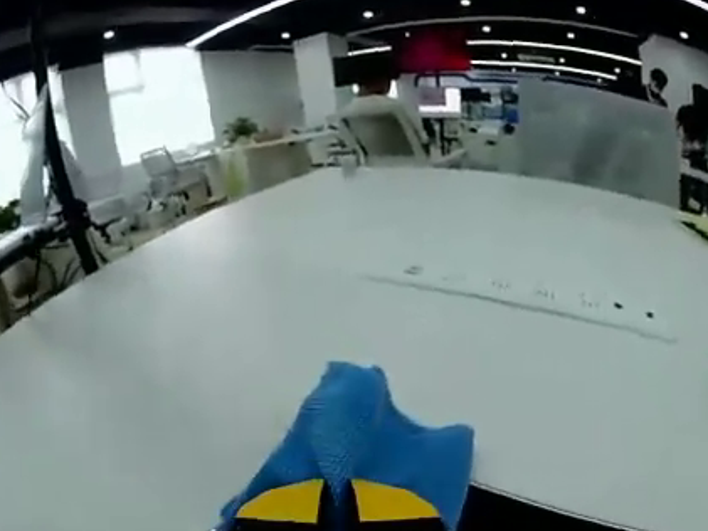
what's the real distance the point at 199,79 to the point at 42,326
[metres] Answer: 5.304 metres
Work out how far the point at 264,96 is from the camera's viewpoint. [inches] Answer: 209.1 inches or so.
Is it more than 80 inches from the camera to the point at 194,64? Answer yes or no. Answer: yes
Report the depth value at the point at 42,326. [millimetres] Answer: 321 millimetres, roughly.
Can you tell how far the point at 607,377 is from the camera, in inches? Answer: That's 7.1 inches.
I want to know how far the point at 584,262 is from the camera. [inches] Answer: 12.9 inches, roughly.
